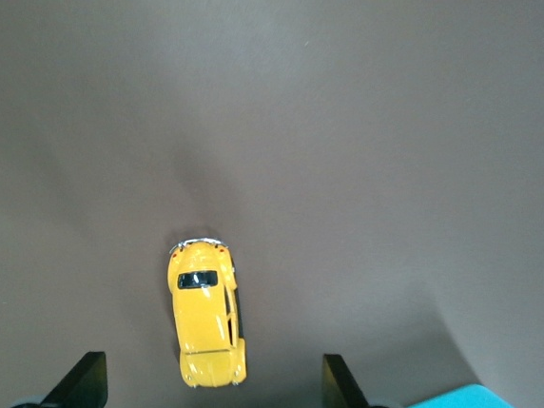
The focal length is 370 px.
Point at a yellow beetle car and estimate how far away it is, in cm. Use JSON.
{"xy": [203, 284], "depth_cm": 23.8}
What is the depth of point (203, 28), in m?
0.244
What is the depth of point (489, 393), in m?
0.258
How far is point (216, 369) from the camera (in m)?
0.253
